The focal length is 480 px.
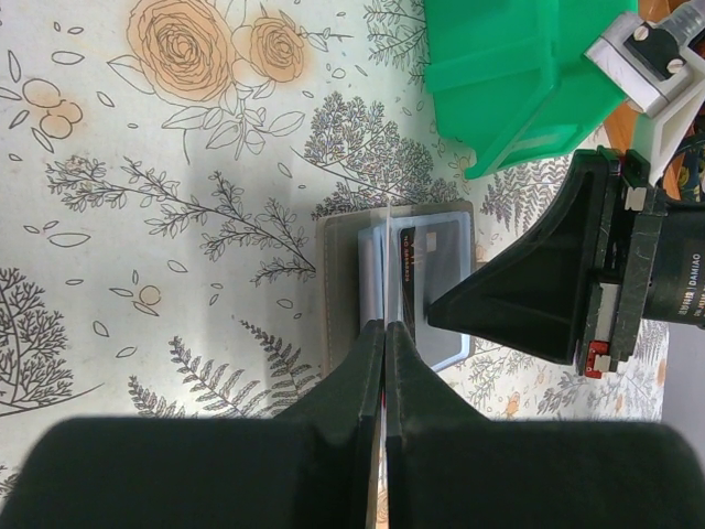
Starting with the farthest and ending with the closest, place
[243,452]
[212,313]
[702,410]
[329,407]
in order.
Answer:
[702,410], [212,313], [329,407], [243,452]

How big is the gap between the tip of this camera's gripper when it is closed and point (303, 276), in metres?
0.08

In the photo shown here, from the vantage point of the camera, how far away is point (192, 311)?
190 millimetres

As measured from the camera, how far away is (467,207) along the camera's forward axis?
29.8 cm

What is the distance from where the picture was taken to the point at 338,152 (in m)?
0.23

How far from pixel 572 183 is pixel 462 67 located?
0.293 feet

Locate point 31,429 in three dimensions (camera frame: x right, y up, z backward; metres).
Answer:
(-0.102, -0.053, -0.158)

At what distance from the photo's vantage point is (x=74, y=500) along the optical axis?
0.03 m

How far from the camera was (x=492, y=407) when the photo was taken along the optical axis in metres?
0.34

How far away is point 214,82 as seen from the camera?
0.622 feet

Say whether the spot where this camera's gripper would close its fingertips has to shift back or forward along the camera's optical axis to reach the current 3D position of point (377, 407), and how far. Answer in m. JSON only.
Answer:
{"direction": "back", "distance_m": 0.064}

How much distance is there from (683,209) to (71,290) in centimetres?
24.4

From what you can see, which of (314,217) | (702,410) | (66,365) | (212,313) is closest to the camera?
(66,365)

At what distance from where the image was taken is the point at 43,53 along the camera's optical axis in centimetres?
15.4

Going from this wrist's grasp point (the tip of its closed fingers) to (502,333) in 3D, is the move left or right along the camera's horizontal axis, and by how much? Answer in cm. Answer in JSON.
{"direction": "right", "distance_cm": 7.0}

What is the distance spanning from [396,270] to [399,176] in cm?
5.3

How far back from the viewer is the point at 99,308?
6.64 inches

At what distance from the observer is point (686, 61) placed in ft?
0.57

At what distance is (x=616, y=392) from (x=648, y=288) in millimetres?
399

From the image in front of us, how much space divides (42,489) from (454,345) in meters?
0.27

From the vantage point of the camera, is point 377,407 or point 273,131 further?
point 273,131

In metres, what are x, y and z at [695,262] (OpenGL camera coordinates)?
(0.146, 0.001, -0.187)

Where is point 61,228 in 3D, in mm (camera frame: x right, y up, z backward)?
(-93, 11, -160)

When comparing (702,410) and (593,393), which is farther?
(702,410)

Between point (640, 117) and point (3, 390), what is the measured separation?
0.26 meters

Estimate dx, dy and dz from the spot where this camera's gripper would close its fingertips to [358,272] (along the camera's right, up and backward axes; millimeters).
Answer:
(-7, 16, -96)

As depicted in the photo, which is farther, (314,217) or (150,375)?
(314,217)
